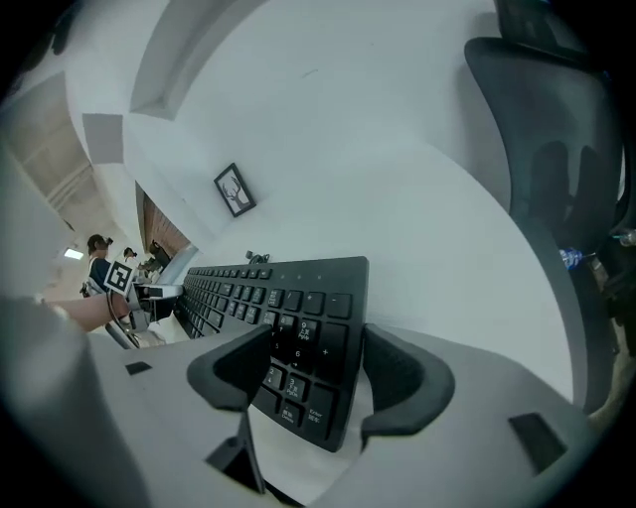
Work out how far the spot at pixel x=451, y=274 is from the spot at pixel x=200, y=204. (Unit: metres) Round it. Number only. 0.79
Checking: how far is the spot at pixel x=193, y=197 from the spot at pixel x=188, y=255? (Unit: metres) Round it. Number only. 0.58
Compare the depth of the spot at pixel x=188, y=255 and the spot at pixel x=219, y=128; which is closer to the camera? spot at pixel x=219, y=128
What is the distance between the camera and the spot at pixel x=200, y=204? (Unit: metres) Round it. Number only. 0.54
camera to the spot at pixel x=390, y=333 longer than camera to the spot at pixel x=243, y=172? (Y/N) N.
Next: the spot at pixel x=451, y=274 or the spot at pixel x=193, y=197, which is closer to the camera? spot at pixel x=451, y=274
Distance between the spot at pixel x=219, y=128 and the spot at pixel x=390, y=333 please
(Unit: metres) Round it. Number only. 0.72
